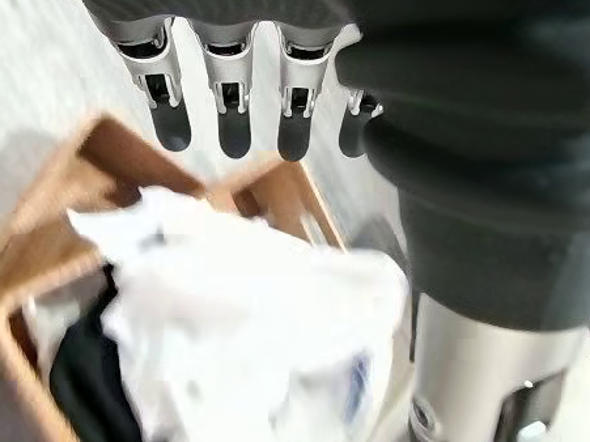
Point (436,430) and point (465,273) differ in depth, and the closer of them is point (465,273).
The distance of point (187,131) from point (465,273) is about 5.0 inches.
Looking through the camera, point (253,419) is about 12.4 inches away.
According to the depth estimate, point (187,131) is 6.5 inches from the camera.
